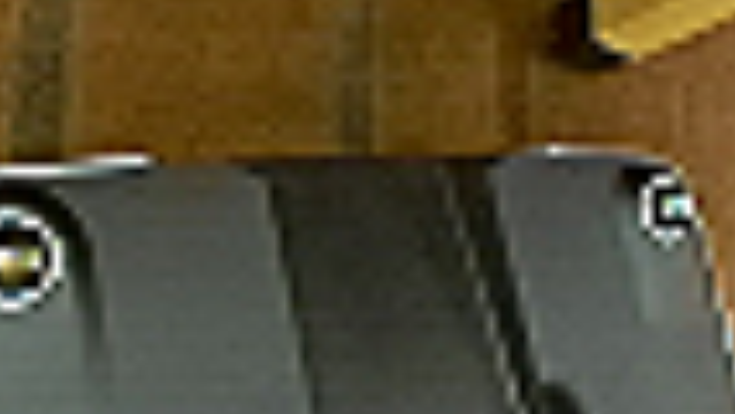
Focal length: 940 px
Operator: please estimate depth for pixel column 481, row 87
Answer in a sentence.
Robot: The z-distance from the camera to pixel column 481, row 87 is 112.7 centimeters.
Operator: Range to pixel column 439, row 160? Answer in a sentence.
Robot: Measured from the camera, pixel column 439, row 160 is 76.8 centimeters away.
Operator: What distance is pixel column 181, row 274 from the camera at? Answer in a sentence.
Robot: Along the camera's viewing axis, pixel column 181, row 274 is 59.5 centimeters out.
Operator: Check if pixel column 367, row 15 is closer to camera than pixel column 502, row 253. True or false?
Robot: False.
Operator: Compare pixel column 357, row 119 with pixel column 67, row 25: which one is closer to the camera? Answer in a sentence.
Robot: Between pixel column 357, row 119 and pixel column 67, row 25, the lens is nearest to pixel column 67, row 25.
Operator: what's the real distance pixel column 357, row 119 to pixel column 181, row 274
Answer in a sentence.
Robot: The 3D distance between pixel column 357, row 119 and pixel column 181, row 274 comes to 46.6 centimeters.
